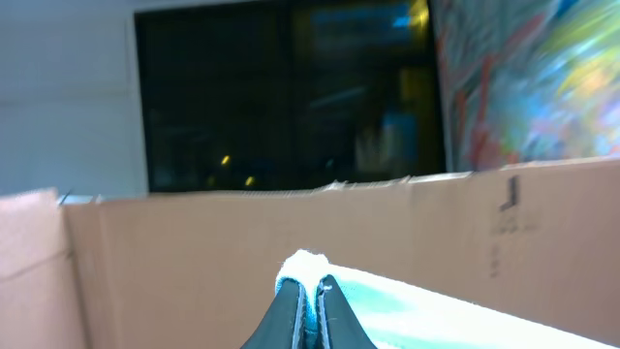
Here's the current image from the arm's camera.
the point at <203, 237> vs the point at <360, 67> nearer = the point at <203, 237>
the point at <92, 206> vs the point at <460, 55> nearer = the point at <92, 206>
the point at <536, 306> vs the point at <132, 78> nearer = the point at <536, 306>
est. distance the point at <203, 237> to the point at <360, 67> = 8.4 feet
